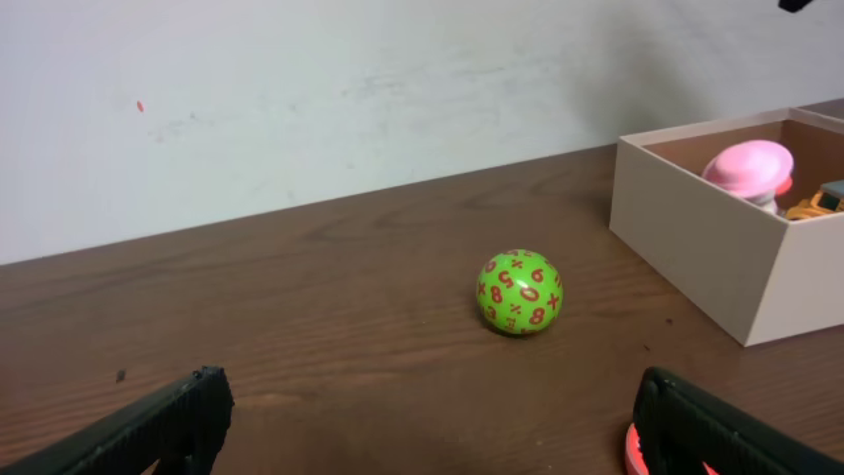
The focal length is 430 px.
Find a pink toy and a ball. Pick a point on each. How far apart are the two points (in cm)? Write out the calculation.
Pink toy: at (748, 168), depth: about 32.6 cm
Ball: at (517, 293), depth: about 30.9 cm
Gap across the image: about 20.5 cm
Depth gap = 32.6 - 30.9 = 1.7 cm
Total distance = sqrt(gap across the image^2 + depth gap^2) = sqrt(20.5^2 + 1.7^2) = 20.6 cm
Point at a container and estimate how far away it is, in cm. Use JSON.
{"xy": [699, 251], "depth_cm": 32.8}
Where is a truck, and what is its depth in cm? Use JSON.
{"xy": [818, 202], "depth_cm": 35.4}
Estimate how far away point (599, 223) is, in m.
0.471
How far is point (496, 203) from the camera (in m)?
0.541
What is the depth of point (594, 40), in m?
0.576
